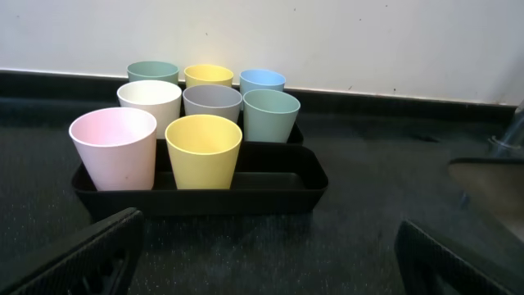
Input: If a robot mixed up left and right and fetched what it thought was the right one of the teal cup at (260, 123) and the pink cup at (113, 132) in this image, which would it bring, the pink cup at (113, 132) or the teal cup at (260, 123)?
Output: the pink cup
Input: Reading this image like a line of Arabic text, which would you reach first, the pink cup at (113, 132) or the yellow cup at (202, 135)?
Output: the yellow cup
